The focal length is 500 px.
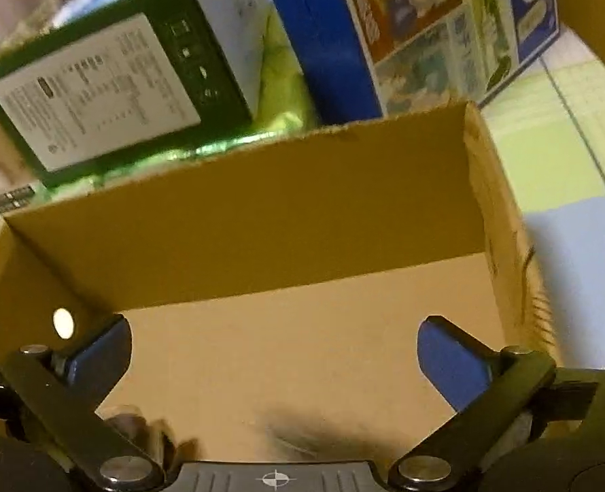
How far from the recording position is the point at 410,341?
0.321 m

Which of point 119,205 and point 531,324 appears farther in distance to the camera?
point 119,205

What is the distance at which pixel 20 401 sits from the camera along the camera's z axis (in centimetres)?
7.4

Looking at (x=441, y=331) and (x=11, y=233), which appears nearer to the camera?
(x=441, y=331)

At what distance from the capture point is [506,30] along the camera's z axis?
41.6 cm

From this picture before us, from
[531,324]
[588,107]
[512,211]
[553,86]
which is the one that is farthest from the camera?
[553,86]

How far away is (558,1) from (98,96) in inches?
20.17

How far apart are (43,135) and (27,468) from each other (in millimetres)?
373

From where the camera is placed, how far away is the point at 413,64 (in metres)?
0.368

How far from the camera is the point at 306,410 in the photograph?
0.312m

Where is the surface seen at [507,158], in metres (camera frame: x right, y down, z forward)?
(0.172, -0.070, 0.397)

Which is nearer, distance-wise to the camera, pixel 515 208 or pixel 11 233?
pixel 515 208

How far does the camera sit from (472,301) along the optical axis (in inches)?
12.73

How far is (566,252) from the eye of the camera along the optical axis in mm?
323

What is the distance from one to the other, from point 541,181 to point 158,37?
0.999 feet

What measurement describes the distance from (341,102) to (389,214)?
125 millimetres

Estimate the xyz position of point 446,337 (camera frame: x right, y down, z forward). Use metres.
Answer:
(0.035, 0.023, 0.121)

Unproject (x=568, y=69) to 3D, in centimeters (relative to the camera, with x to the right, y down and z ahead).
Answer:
(27.2, -17.1, 44.1)

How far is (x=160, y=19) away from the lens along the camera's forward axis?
296mm

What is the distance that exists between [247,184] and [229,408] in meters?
0.150

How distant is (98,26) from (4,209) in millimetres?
269

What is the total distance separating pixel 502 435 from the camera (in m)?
0.069

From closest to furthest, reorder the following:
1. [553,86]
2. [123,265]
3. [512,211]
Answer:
1. [512,211]
2. [123,265]
3. [553,86]
